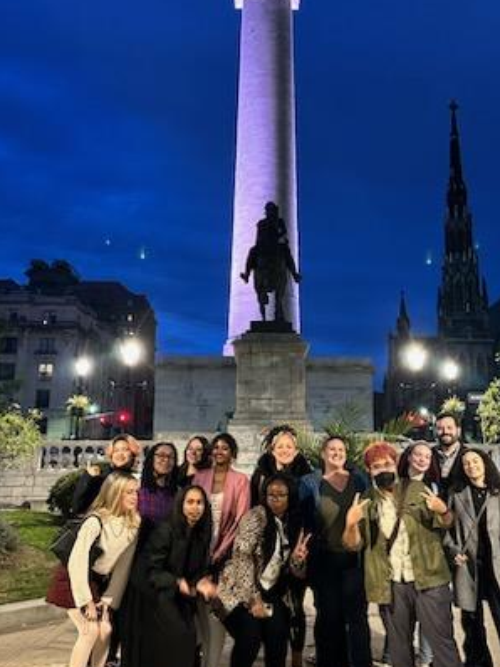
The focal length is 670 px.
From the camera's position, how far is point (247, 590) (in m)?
5.25

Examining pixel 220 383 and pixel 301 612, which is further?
pixel 220 383

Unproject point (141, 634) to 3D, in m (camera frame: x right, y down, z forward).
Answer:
(-0.83, 2.33, 5.36)

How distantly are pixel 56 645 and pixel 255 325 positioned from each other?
45.3ft

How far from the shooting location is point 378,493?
590 cm

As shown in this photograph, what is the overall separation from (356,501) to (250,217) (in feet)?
89.4

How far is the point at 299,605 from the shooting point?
6.04 metres

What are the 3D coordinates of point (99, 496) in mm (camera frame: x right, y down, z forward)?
(-1246, 1355, 5742)

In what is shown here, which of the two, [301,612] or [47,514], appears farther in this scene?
[47,514]

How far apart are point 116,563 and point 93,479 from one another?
1.16 m

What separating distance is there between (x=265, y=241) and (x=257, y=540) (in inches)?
642

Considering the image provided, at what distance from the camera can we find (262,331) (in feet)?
66.8

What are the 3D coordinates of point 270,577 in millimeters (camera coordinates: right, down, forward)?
(172, 1919, 5371)

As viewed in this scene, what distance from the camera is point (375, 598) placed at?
547 cm

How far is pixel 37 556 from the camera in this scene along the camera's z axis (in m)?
11.7

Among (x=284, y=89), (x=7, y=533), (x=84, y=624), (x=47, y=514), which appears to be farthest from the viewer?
(x=284, y=89)

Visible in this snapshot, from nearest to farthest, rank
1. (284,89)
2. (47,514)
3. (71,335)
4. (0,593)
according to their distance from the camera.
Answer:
1. (0,593)
2. (47,514)
3. (284,89)
4. (71,335)

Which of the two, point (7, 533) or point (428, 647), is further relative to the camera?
point (7, 533)

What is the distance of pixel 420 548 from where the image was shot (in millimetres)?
5471

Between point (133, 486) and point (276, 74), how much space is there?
103 feet

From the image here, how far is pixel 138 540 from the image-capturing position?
5.66 meters

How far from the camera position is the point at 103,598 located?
539cm

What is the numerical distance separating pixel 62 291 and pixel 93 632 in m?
75.2
